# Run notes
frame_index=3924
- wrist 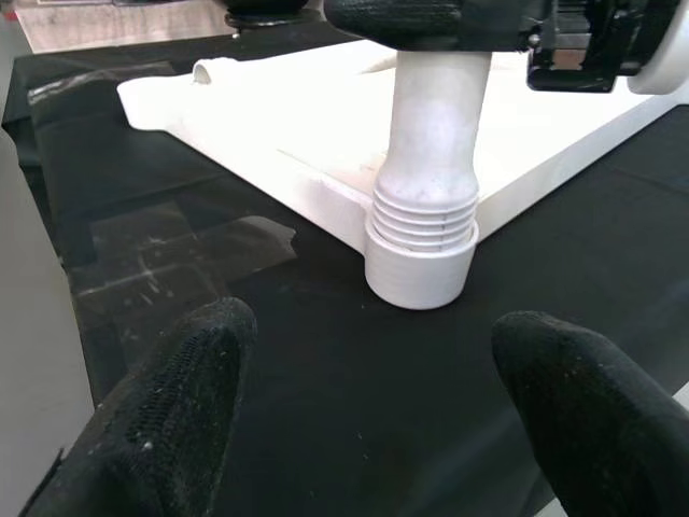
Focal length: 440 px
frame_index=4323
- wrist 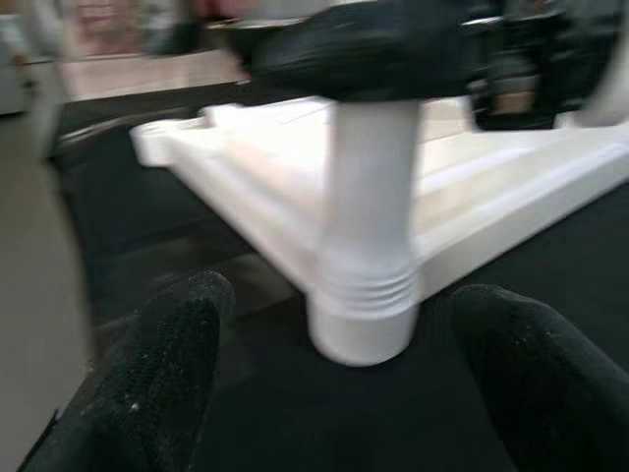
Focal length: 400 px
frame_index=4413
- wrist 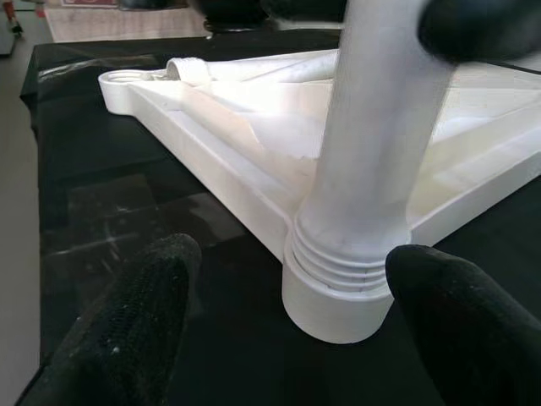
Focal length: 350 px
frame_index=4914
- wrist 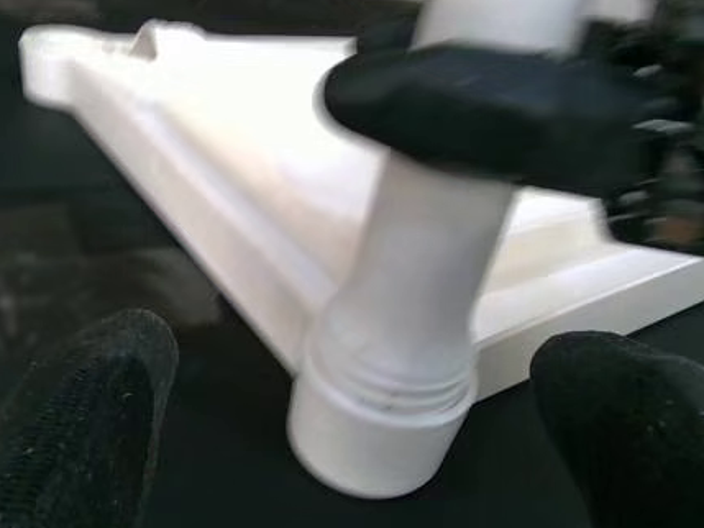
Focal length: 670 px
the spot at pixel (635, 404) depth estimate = 7.9 cm
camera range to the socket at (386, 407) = 17.4 cm
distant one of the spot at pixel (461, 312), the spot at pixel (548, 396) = The spot at pixel (461, 312)
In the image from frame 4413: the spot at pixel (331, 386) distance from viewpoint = 13.1 cm
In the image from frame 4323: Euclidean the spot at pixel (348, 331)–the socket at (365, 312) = 1.3 cm
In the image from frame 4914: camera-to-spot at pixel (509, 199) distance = 14.9 cm
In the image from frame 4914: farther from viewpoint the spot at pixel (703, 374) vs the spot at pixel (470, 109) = The spot at pixel (470, 109)
